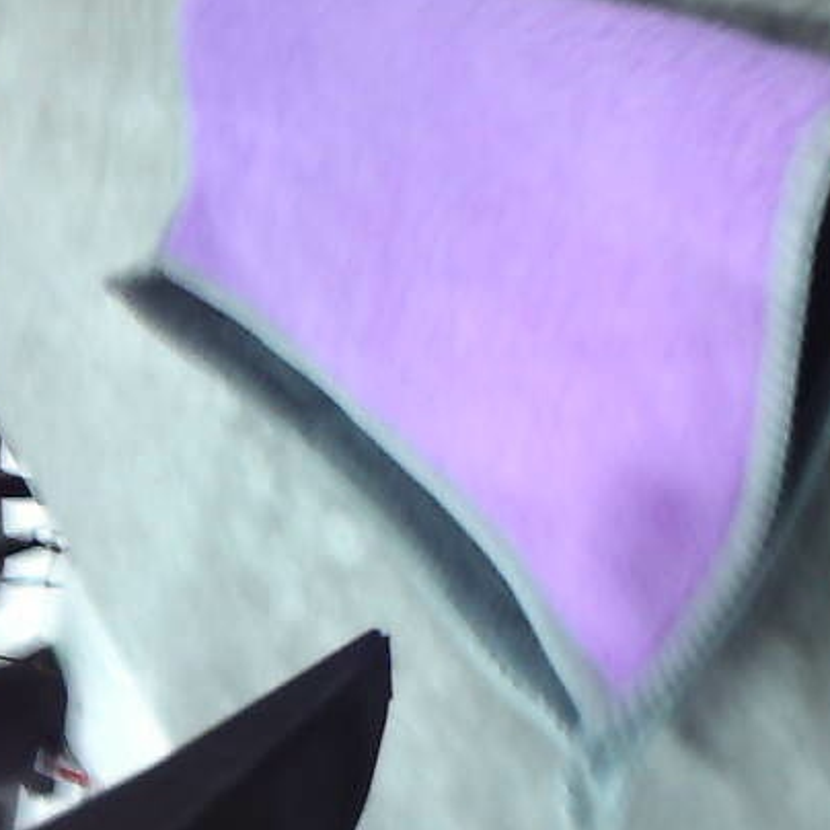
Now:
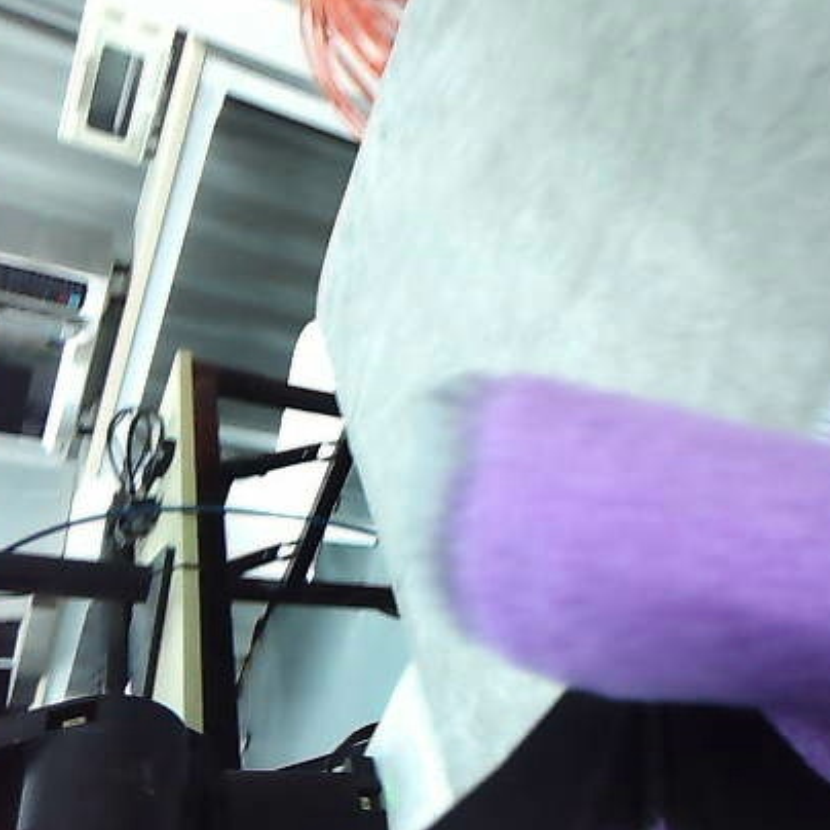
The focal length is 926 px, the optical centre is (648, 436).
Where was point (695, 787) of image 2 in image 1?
on the gripper
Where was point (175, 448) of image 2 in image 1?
out of view
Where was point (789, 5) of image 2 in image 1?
out of view
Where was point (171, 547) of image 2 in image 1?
out of view
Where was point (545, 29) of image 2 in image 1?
out of view
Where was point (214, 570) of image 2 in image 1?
out of view
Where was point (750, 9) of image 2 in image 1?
out of view
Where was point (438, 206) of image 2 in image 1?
[17, 177]
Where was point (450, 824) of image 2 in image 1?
on the gripper
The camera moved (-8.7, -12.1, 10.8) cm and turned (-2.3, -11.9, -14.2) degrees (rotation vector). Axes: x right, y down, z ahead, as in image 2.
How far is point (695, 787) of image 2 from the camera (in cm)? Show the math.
Same point in image 1: it moves with the camera, so can't triangulate
Depth by eye ≈ 8.6 cm
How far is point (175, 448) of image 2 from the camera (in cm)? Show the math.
Same point in image 1: out of view, so can't triangulate
Depth by eye ≈ 112.7 cm
